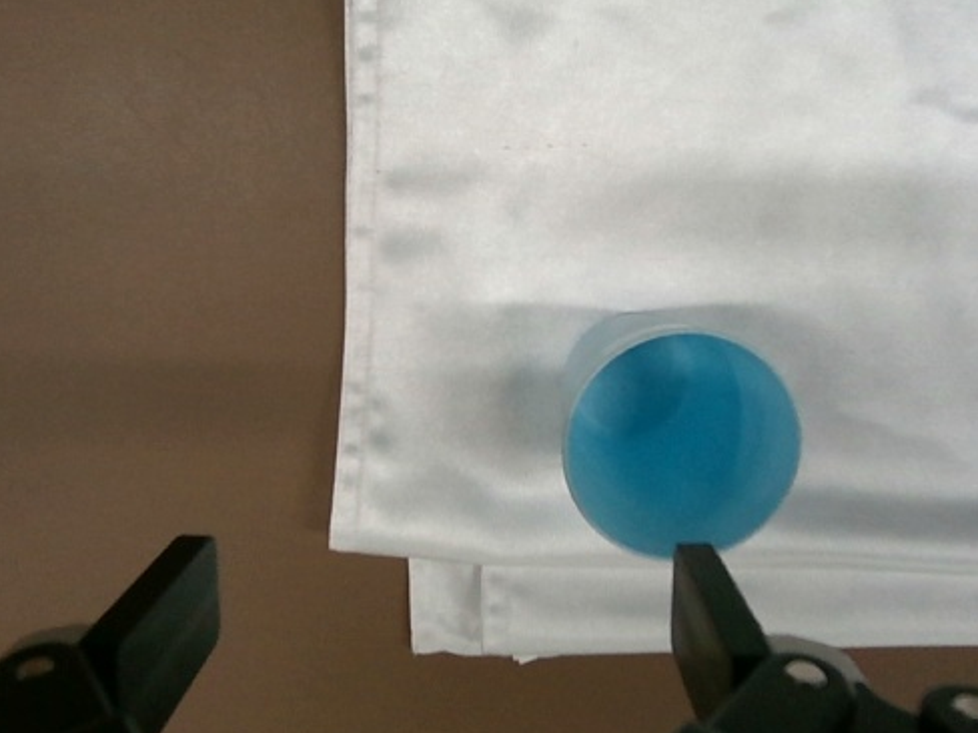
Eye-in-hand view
[request] If the image were mirrored left to right before planning, on which side, left or right, would the blue cup located at 682,441 appear?
[reply] left
[request] If the white cloth located at 772,67 swapped spots with whatever lies at the centre of the frame, would the centre item head left or right?
[reply] right
